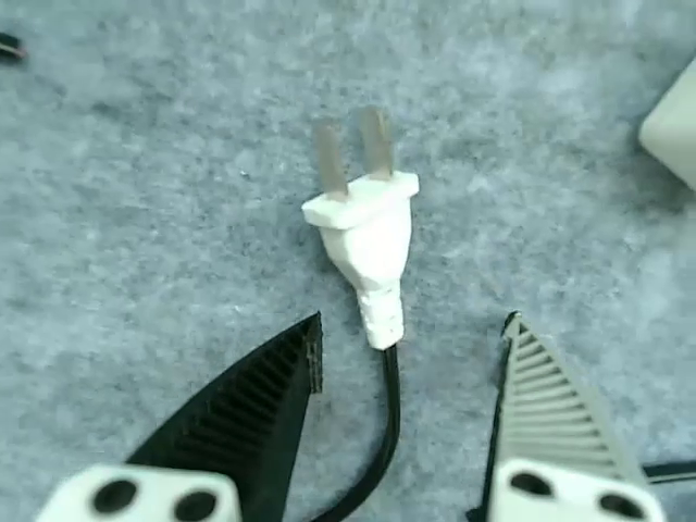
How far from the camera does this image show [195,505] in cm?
7.2

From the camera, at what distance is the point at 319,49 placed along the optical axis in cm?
10.1

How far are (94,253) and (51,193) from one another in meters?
0.016

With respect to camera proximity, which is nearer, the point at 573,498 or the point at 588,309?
the point at 573,498

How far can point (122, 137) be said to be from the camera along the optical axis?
0.107m

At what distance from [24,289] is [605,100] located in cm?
14.1

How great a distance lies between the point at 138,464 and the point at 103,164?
0.065 meters

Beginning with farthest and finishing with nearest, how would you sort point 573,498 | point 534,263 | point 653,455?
point 653,455 > point 534,263 > point 573,498

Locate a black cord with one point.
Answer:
[388, 436]

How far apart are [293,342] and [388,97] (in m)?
0.059

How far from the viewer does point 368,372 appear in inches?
5.16

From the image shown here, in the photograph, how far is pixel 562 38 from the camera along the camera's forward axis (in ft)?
0.333

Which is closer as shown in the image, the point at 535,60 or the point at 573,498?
the point at 573,498

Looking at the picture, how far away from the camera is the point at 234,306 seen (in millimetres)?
122

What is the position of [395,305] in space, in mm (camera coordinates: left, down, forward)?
(-11, 10, 114)

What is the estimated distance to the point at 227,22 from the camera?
3.89 inches

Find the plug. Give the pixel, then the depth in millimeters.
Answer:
(364,233), 100 millimeters

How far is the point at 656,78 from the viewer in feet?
0.345

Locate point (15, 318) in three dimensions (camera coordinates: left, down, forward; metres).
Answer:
(0.083, 0.014, 0.122)
